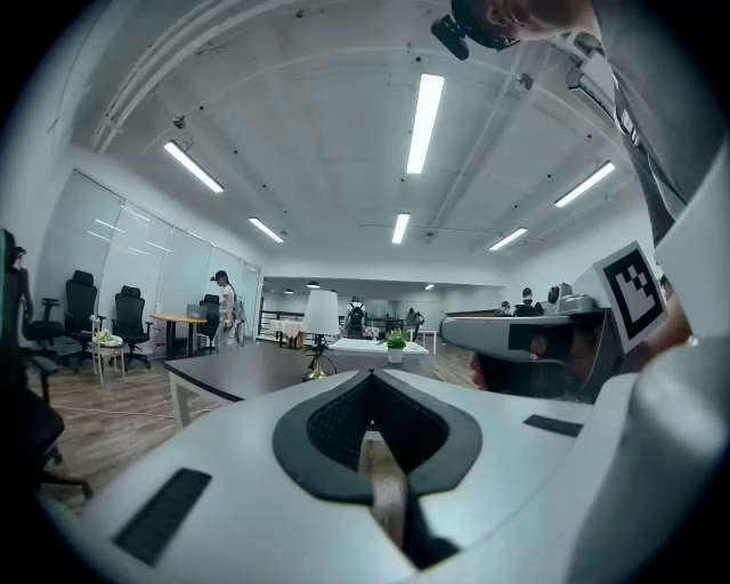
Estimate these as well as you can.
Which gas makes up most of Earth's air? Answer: Nitrogen
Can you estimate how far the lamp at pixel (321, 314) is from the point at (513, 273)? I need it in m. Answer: 6.69
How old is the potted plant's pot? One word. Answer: Unknown
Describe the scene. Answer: A fisheye view shows a large, bright indoor room with a wood-look floor, tables, office chairs and several people. A gripper fills the foreground, and a person wearing a dark cap leans in at the upper right. Long lights hang from the pale ceiling.
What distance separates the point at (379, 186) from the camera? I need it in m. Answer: 3.46
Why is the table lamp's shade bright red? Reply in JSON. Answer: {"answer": "The table lamp's shade isn't red; it is white."}
